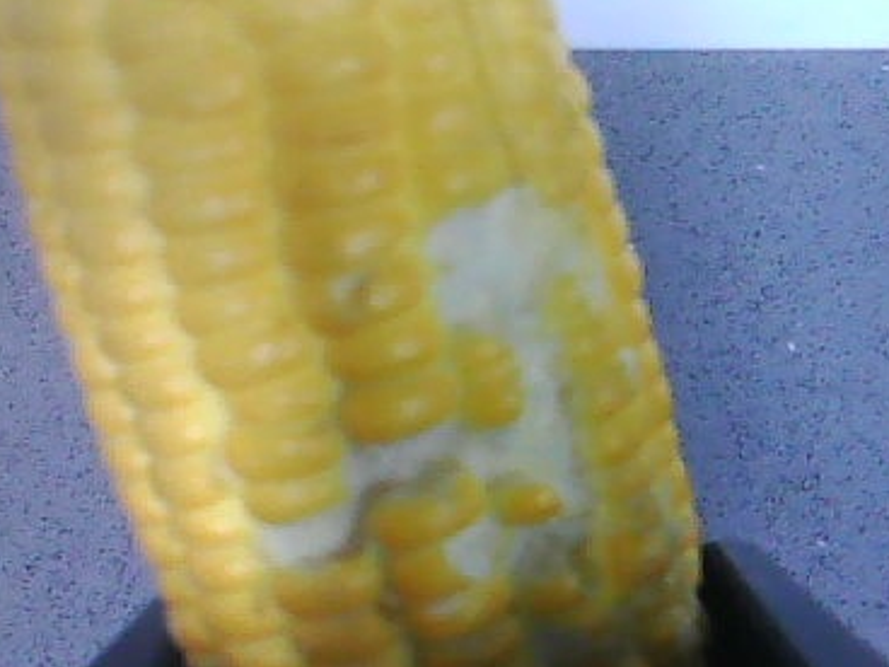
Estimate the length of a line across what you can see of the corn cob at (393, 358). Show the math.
Physical span ~ 4.3 cm
Endpoints: (102, 440), (642, 290)
Apparent span = sqrt((642 - 102)**2 + (440 - 290)**2) = 560 px
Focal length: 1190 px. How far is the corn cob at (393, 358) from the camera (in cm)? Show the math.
Depth = focal length * physical span / apparent span = 1190 * 4.3 / 560 = 9.1 cm
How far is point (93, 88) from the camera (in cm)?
8.1
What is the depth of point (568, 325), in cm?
9.1
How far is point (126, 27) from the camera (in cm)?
7.9
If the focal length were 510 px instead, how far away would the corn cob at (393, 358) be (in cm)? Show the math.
Depth = focal length * physical span / apparent span = 510 * 4.3 / 560 = 3.9 cm
